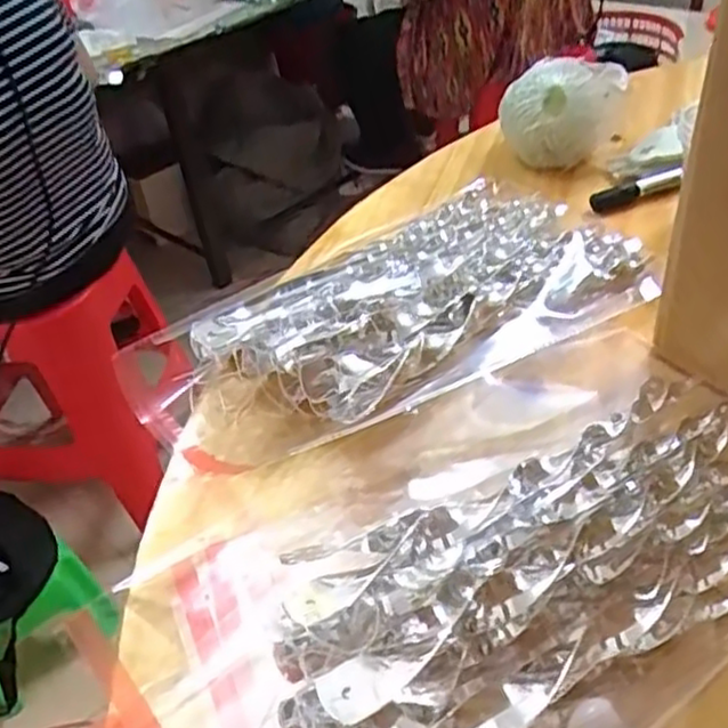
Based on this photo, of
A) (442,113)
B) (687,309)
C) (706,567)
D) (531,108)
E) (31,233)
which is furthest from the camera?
(442,113)

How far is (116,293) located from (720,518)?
1070mm

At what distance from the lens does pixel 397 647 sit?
330mm

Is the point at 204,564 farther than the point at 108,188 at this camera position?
No

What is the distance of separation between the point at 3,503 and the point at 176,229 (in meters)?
1.344

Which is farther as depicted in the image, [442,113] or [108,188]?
[442,113]

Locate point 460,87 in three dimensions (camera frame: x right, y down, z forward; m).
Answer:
(0.236, -0.679, 1.911)

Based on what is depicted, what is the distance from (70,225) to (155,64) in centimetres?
73.8

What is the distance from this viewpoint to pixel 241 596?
40.4 cm

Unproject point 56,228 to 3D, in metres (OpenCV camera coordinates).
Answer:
(-0.450, -0.198, 1.140)

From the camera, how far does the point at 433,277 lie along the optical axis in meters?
0.541

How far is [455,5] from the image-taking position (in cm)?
178.7

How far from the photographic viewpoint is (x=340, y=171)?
2.434 metres

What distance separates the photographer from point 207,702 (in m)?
0.362

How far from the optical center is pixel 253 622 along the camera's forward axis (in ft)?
1.286

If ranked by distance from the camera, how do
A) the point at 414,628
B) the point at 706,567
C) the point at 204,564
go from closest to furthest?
the point at 414,628
the point at 706,567
the point at 204,564

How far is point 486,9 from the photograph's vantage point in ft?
5.853

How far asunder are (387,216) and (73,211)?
2.085 ft

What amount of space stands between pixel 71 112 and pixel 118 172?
0.126 metres

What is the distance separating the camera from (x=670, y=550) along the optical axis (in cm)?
39.5

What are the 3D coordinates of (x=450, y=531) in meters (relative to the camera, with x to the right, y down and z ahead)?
(0.041, 0.080, 0.372)

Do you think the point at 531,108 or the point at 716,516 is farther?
the point at 531,108

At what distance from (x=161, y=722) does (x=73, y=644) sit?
1042 mm
